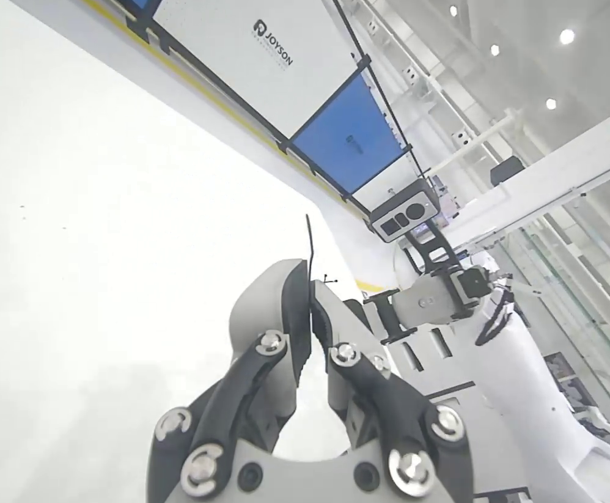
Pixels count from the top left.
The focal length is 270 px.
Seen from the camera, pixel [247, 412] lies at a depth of 7.1 cm.
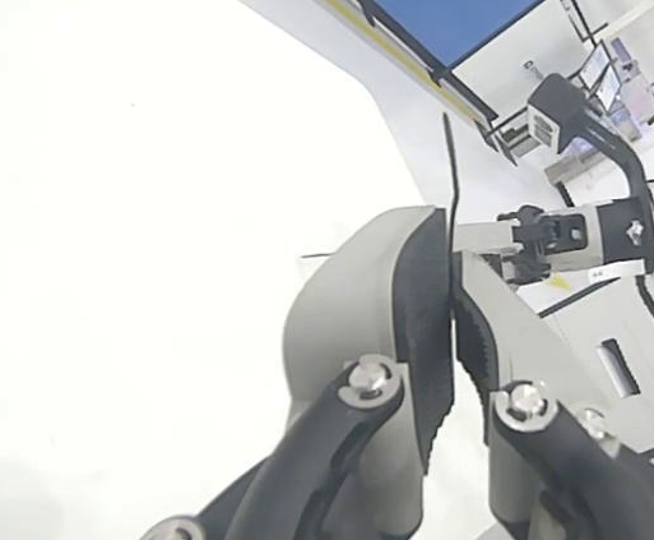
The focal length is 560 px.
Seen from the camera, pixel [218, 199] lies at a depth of 42.9 cm.
